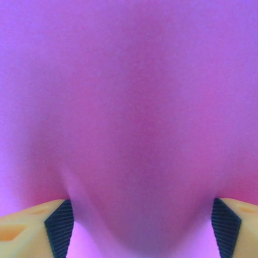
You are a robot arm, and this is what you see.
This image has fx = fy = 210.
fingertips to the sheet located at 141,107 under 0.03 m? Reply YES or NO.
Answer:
NO
